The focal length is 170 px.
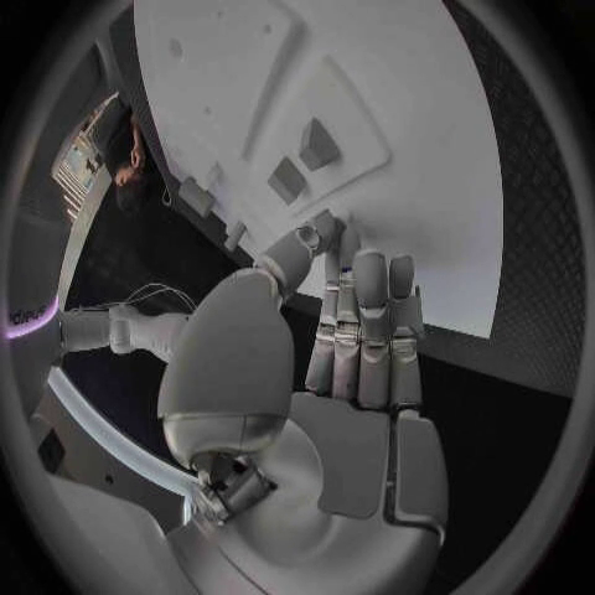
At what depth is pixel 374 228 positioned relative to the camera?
11.6cm

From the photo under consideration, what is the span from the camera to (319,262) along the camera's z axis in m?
0.211

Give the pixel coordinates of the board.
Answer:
(409, 88)

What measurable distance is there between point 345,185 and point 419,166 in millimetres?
51

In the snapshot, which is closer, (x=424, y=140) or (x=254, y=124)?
(x=424, y=140)

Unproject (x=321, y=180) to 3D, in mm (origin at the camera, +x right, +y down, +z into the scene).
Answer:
(15, -63, 101)

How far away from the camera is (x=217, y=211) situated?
28.5 cm

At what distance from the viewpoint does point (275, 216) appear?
0.184 meters

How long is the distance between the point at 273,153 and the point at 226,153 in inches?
2.75

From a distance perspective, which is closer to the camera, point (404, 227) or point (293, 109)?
point (293, 109)

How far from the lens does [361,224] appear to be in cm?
12.2

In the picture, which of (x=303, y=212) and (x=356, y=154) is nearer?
(x=356, y=154)

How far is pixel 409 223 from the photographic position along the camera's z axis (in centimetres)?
9.3

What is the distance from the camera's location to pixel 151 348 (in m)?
0.347

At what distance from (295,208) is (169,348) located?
413 millimetres

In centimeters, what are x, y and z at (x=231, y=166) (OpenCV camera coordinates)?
(-7.3, -11.3, 15.3)

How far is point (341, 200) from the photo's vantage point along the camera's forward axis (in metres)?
0.115

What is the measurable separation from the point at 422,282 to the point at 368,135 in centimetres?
10.7
